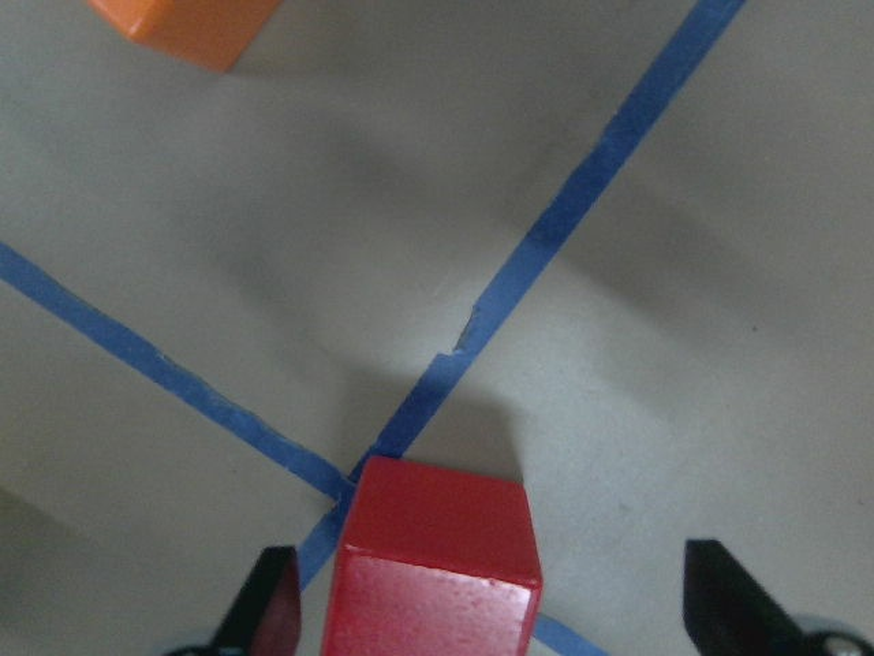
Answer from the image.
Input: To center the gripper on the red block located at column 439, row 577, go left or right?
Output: It's left for the red block located at column 439, row 577.
